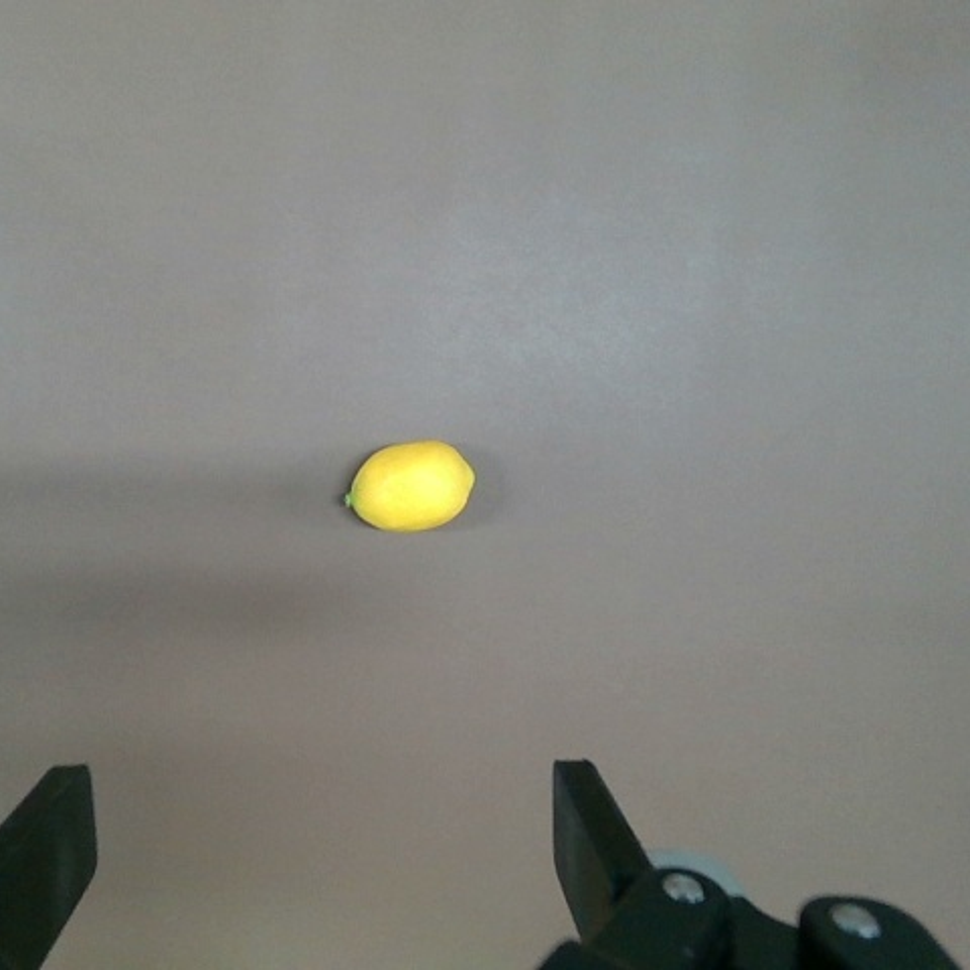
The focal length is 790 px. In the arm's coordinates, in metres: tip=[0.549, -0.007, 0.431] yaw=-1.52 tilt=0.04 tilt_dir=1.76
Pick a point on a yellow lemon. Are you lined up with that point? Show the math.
Yellow lemon: pixel (413, 486)
Spot straight below the gripper: (379, 507)
Gap right in the picture ≈ 0.023 m
Gap up in the picture ≈ 0.016 m
Picture right, in the arm's axes = (cos(yaw), sin(yaw)) = (cos(-1.52), sin(-1.52)) = (0.051, -0.999)
Picture up, in the arm's axes = (-sin(yaw), cos(yaw)) = (0.999, 0.051)
Move = gap right × picture right + gap up × picture up = 0.023 × (0.051, -0.999) + 0.016 × (0.999, 0.051) = (0.017, -0.022) m
New position = tip + move = (0.549, -0.007) + (0.017, -0.022) = (0.566, -0.029) m
Length of the move = √(0.017² + (-0.022)²) = 0.028 m
Lined up (within 0.02 m)? 0.028 ≥ 0.02, so no
